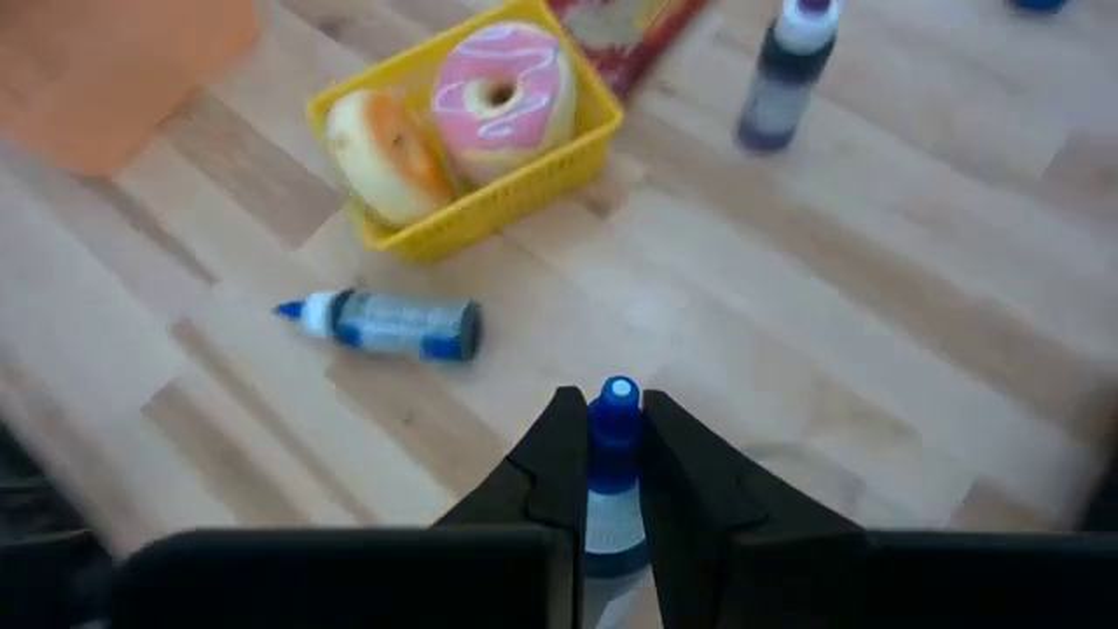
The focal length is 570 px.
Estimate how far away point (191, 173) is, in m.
0.392
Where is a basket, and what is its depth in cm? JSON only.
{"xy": [491, 207], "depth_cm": 31.8}
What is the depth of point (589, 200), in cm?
35.6
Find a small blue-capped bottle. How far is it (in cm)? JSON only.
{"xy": [615, 470], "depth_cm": 9.9}
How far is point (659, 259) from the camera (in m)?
0.339
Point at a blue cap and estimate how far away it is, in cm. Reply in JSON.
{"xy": [615, 409], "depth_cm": 9.6}
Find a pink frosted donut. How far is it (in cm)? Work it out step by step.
Location: (502, 95)
Edges: (438, 130), (568, 61)
Apparent span = √((568 - 438)² + (130 - 61)²) = 147 px
Physical span ≈ 7.9 cm
Depth = focal length · physical span / apparent span = 570 · 7.9 / 147 = 30.6 cm
